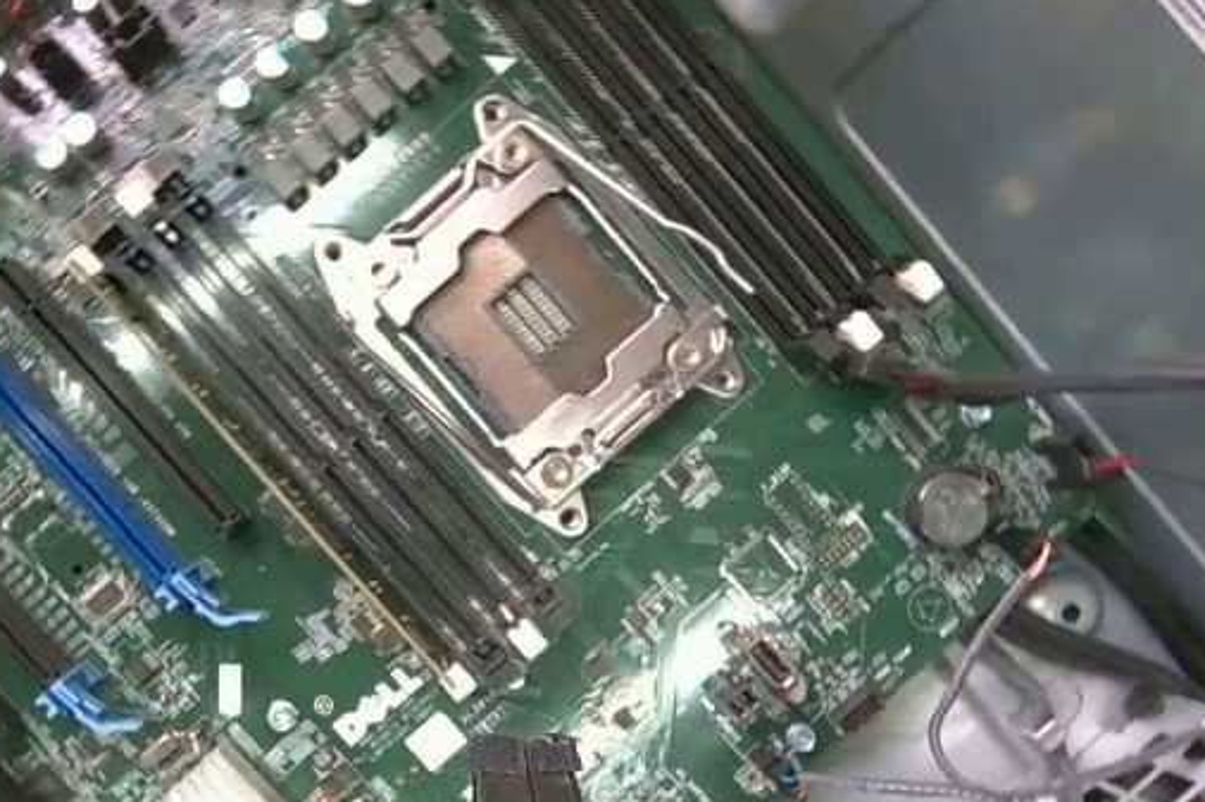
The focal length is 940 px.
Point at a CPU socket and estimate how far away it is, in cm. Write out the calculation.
Position in the image: (532, 301)
Edge pixels: (430, 190), (644, 427)
Size in pixels = √((644 - 430)² + (427 - 190)²) = 319 px
True size ≈ 8.3 cm
Distance = focal length · true size / size in pixels = 940 · 8.3 / 319 = 24.5 cm
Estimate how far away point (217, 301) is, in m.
0.25
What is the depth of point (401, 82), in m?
0.24
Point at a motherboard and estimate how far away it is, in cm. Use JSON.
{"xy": [320, 384], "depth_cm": 24.7}
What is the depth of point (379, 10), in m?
0.25
